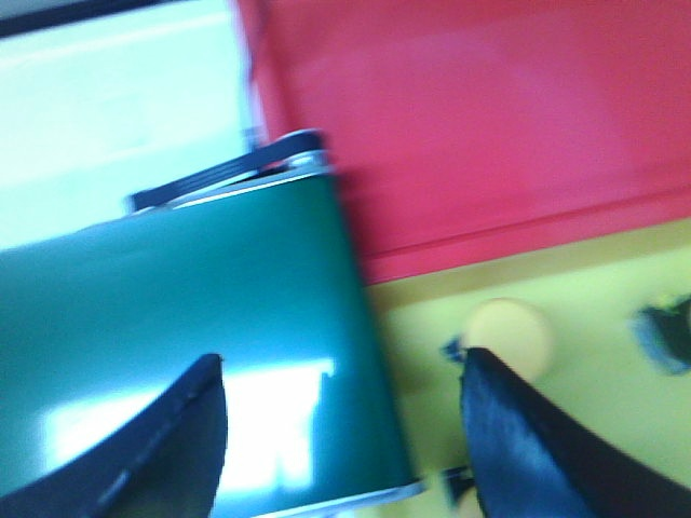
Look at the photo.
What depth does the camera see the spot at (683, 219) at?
Around 11.7 inches.

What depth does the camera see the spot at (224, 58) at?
Around 14.6 inches.

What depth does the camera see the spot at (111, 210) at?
Around 13.6 inches.

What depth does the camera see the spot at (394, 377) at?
Around 12.1 inches.

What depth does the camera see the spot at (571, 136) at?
Around 13.4 inches.

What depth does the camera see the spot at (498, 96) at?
Around 13.8 inches.

